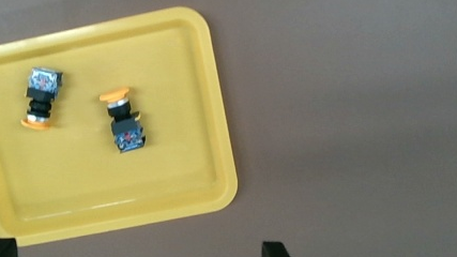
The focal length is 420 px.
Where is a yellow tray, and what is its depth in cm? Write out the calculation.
Position in the image: (169, 163)
Endpoints: (73, 29), (113, 229)
Size in pixels = √((113 − 73)² + (229 − 29)²) = 204 px
Physical size ≈ 26.6 cm
Distance = focal length × physical size ÷ size in pixels = 420 × 26.6 ÷ 204 = 54.8 cm
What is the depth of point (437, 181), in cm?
55.3
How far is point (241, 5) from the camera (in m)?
0.523
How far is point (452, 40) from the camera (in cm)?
52.3
